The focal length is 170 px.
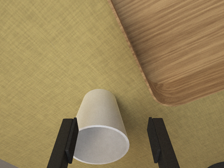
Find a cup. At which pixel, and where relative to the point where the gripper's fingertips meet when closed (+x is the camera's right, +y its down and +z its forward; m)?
[100,138], offset (-0.019, 0.048, 0.106)

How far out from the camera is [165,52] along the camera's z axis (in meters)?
0.226

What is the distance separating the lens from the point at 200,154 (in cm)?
37.2

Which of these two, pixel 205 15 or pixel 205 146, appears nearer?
pixel 205 15

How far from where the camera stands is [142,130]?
31.8 centimetres

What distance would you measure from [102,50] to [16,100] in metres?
0.164

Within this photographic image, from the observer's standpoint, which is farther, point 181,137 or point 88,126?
point 181,137

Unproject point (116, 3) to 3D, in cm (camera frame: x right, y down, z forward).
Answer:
(0.5, -9.2, 19.0)

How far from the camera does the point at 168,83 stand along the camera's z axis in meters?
0.253

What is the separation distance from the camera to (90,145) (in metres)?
0.241

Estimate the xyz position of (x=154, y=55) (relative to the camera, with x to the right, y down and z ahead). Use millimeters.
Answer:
(59, -40, 228)

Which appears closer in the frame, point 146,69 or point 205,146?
point 146,69

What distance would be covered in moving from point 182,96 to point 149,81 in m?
0.050

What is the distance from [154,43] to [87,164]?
1.007 ft

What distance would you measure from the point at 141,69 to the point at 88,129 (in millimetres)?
134

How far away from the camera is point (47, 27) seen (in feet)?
0.673

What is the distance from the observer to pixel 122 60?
0.234 m

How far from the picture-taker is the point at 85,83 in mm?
253
